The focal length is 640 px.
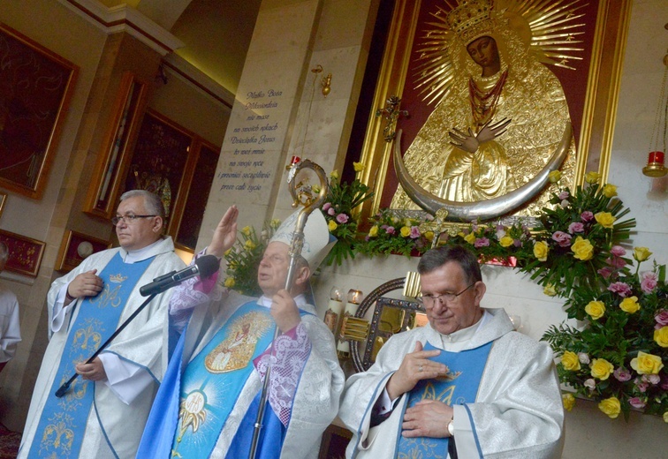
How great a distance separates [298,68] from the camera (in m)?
6.51

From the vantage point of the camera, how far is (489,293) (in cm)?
459

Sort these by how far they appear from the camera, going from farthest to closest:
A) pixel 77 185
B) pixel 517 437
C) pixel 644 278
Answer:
pixel 77 185, pixel 644 278, pixel 517 437

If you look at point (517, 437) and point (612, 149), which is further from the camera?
point (612, 149)

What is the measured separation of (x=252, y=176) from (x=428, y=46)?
2.13 metres

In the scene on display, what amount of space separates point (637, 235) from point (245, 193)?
361 centimetres

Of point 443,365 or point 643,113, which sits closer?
point 443,365

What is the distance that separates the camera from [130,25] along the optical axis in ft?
26.4

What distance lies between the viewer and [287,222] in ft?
11.2

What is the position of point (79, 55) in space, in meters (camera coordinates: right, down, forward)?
(-3.18, -2.18, 7.96)

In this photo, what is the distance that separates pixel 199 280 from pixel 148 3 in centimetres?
604

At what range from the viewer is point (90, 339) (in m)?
3.89

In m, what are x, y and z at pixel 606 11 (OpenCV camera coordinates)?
(2.19, -1.75, 5.11)

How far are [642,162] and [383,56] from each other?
2.79 m

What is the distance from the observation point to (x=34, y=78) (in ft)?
24.5

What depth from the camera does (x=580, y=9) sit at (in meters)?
5.29

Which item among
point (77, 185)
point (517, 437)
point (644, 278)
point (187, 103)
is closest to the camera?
point (517, 437)

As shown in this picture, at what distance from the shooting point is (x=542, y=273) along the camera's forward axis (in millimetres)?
4363

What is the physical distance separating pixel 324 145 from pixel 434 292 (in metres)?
3.62

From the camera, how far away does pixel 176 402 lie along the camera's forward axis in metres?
3.07

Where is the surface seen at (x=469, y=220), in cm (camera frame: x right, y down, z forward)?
(107, -7, 502)

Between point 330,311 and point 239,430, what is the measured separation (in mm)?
1955

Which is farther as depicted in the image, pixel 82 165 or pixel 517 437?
pixel 82 165
